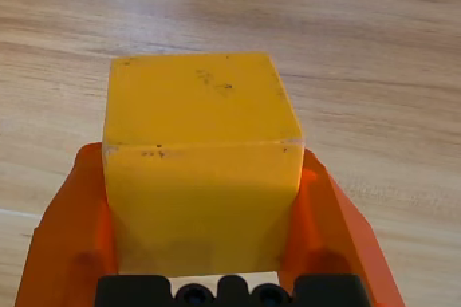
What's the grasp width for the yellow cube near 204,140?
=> Around 42 mm across.
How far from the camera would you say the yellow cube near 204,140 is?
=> It's 111 mm away.
